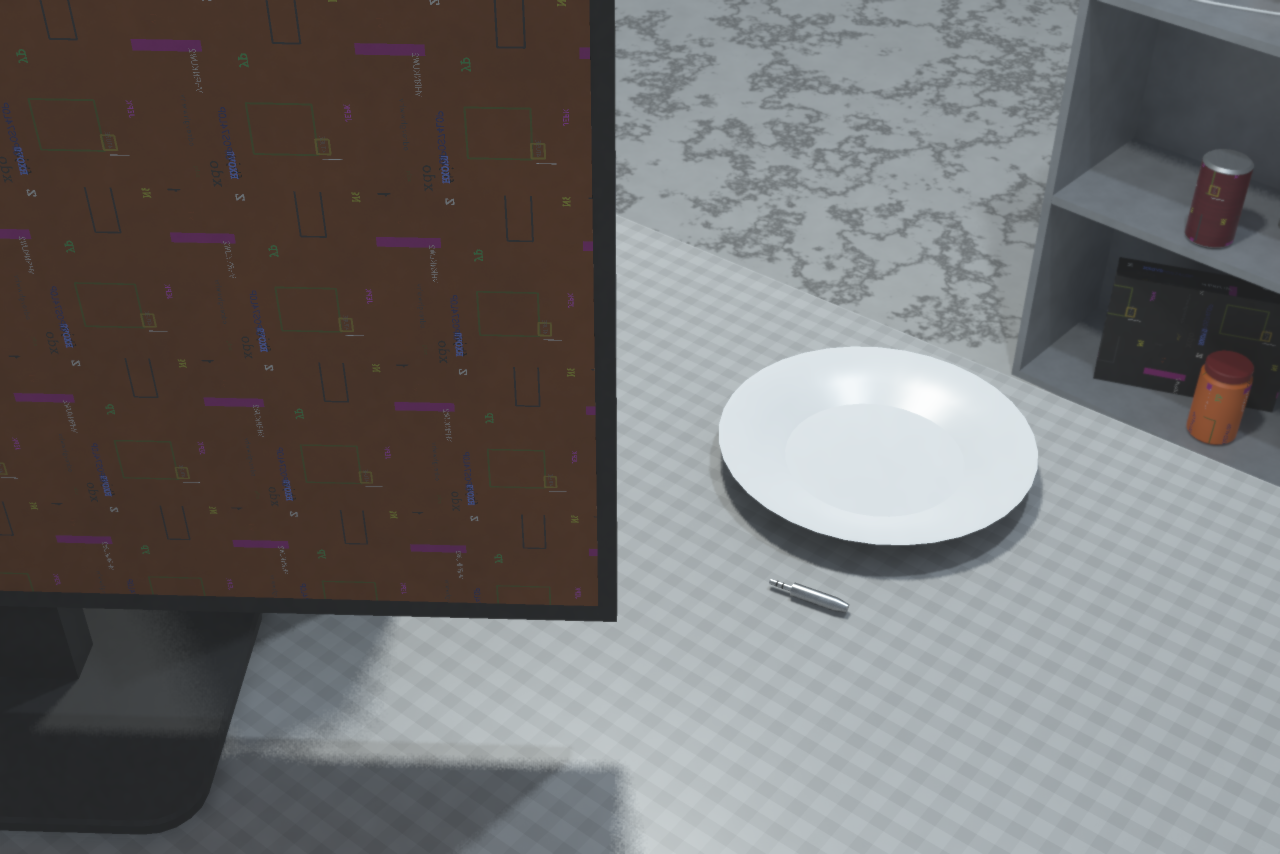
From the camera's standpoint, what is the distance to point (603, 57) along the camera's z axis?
1.960 feet

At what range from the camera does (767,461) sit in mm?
975

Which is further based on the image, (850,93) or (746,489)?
(850,93)

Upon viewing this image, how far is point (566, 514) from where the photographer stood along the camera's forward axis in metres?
0.737

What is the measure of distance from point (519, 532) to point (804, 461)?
287mm

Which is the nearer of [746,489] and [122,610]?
[122,610]

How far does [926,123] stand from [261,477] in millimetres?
2627

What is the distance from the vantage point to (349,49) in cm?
59.8

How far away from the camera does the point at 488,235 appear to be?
64.6 cm

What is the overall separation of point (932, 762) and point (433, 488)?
0.945ft

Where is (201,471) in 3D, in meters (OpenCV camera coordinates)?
(-0.199, 0.020, 0.728)

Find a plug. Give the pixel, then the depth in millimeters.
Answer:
[813,596], 887 millimeters

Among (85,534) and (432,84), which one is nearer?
(432,84)

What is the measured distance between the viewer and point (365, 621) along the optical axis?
879 mm

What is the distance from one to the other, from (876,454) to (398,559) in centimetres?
35.1

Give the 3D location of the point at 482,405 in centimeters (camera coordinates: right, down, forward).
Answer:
(-6.9, -0.9, 70.0)

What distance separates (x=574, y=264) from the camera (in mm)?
654

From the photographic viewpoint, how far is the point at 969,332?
2603mm
